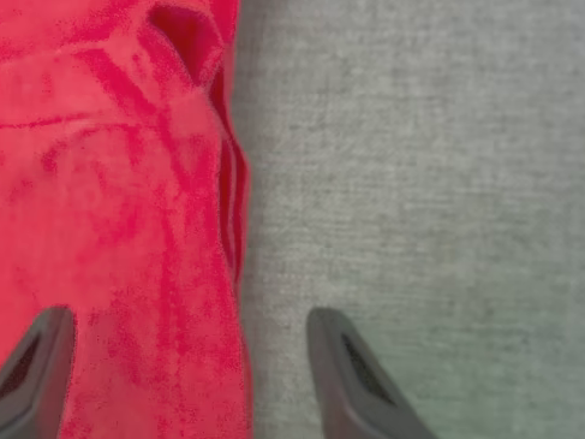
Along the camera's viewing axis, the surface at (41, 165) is 12.1 centimetres out.
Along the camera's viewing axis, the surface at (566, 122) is 12.3 centimetres out.
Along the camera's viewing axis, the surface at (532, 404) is 11.1 centimetres out.
